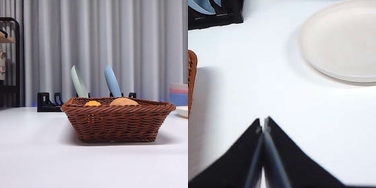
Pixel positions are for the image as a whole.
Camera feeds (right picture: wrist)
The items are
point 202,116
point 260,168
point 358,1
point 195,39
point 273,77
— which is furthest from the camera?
point 195,39

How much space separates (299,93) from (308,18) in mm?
152

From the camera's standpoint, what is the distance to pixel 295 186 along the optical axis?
3.10 inches

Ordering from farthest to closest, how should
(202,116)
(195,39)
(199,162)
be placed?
(195,39) > (202,116) > (199,162)

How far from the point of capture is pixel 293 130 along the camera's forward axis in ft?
1.320

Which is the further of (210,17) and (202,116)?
(210,17)

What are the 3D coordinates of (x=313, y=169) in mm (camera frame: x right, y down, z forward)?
(9, 21, 89)

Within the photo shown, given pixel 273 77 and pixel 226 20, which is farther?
pixel 226 20

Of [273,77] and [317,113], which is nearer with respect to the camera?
[317,113]

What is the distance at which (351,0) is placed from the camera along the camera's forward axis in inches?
21.29

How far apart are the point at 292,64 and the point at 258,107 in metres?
0.099

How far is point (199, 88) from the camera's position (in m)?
0.483

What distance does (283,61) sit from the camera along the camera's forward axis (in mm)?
499

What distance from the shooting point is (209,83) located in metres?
0.488

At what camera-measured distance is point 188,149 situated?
1.325ft

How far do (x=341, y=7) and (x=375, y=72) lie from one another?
16.0cm

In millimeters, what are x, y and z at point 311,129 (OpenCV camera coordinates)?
(37, 46, 399)

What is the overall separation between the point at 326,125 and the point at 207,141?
15.9cm

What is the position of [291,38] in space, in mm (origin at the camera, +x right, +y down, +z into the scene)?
(18, -100, 539)

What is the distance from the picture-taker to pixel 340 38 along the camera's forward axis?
510mm

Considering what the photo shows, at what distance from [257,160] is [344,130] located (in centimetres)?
30.3

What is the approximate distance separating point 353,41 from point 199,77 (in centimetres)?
26.2

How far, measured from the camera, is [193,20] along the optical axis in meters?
0.592
